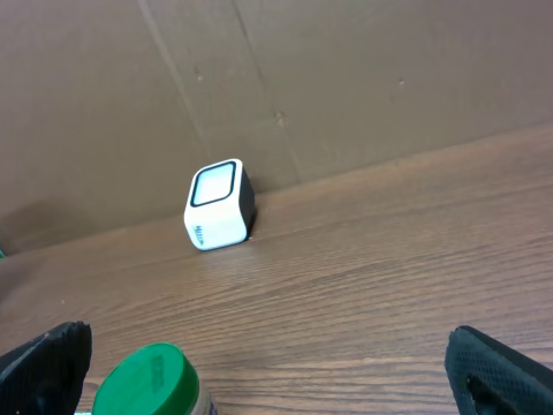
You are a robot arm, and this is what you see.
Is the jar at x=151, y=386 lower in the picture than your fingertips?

Yes.

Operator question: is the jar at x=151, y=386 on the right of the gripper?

No.

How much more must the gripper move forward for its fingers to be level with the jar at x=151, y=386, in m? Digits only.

0.096

